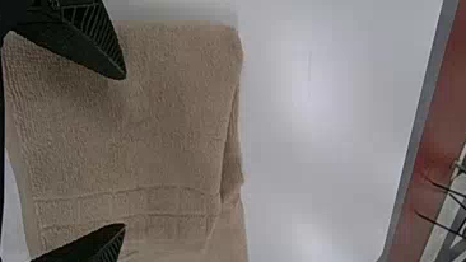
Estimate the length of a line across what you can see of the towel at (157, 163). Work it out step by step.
Real size: about 18.5 cm
Edges: (14, 169), (239, 161)
Apparent size = sqrt((239 - 14)^2 + (169 - 161)^2) = 225 px
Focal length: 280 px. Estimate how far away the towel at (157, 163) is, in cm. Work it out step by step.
Depth = focal length * real size / apparent size = 280 * 18.5 / 225 = 23.0 cm
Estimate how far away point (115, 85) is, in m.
0.200
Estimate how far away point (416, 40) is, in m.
0.356
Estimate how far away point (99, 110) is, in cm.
20.4
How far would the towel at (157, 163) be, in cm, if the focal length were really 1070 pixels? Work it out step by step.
Depth = focal length * real size / apparent size = 1070 * 18.5 / 225 = 88.0 cm
